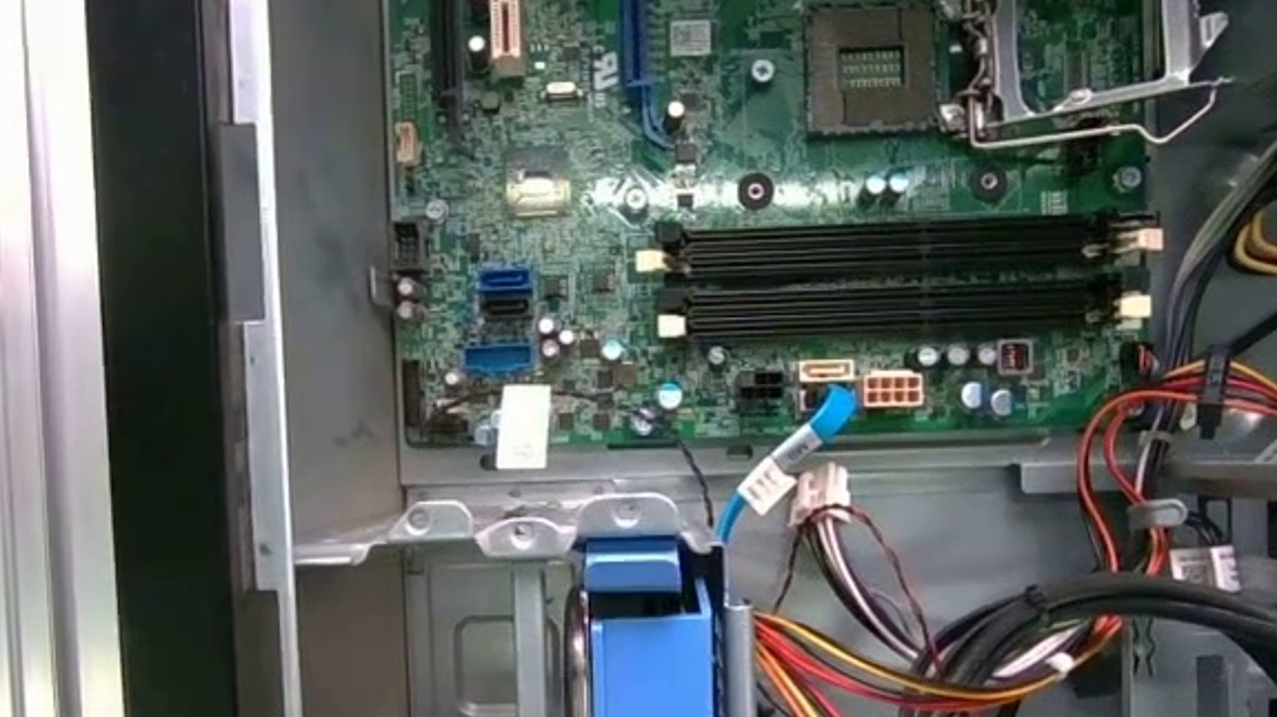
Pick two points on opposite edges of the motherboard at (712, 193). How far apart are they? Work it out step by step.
Real span ≈ 24.6 cm
Edge pixels: (394, 193), (1147, 193)
Apparent span = 1147 − 394 = 753 px
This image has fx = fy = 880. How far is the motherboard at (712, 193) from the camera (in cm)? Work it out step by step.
Depth = focal length × real span ÷ apparent span = 880 × 24.6 ÷ 753 = 28.7 cm
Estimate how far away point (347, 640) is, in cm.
24.3
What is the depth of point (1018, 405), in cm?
28.6
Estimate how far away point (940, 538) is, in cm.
30.0
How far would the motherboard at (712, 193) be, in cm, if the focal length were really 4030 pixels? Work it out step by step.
Depth = focal length × real span ÷ apparent span = 4030 × 24.6 ÷ 753 = 131.7 cm
